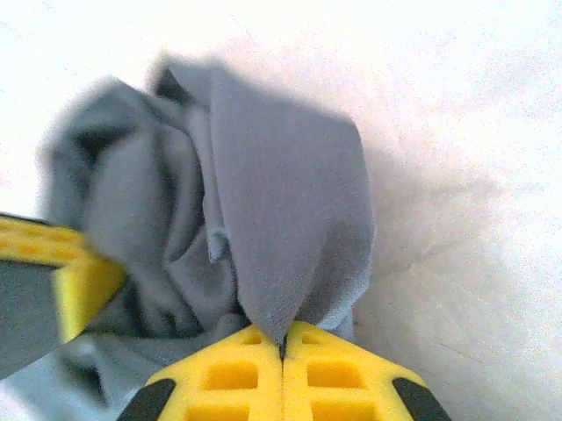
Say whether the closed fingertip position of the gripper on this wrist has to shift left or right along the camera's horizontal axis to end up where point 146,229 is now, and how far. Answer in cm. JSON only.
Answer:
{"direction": "left", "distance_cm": 5.8}

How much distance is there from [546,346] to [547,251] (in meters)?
0.04

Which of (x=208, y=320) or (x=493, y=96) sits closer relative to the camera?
(x=208, y=320)

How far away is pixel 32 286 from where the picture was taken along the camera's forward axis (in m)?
0.12

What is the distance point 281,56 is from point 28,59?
26.8 centimetres

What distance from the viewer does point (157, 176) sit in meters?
0.16

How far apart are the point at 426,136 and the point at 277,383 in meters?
0.15

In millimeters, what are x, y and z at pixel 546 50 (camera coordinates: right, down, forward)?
(118, -71, 150)

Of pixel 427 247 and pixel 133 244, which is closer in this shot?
pixel 133 244

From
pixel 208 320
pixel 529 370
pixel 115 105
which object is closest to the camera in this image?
pixel 208 320

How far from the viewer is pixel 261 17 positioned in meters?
0.21

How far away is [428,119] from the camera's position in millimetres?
172

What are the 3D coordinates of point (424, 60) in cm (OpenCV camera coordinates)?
(7.4, -7.6, 17.2)

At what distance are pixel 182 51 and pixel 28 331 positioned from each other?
0.19 meters

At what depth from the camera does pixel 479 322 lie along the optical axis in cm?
16.5

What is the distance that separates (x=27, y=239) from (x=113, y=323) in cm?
5.1

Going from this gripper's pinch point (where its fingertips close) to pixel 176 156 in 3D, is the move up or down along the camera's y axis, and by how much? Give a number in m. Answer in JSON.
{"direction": "up", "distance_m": 0.061}

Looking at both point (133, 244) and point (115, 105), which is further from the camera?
point (115, 105)

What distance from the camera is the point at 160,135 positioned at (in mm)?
171

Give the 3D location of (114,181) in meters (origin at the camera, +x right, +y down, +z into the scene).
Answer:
(-0.076, -0.014, 0.160)

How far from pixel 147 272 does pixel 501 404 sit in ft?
0.58

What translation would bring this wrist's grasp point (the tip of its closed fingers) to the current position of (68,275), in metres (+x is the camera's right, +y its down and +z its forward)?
(-0.082, -0.010, 0.039)

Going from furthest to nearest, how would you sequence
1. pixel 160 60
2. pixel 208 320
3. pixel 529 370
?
pixel 160 60 → pixel 529 370 → pixel 208 320

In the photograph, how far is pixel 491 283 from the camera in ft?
0.53

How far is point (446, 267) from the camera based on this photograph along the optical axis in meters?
0.17

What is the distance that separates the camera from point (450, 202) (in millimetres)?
169

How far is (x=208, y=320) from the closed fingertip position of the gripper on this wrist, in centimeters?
4.9
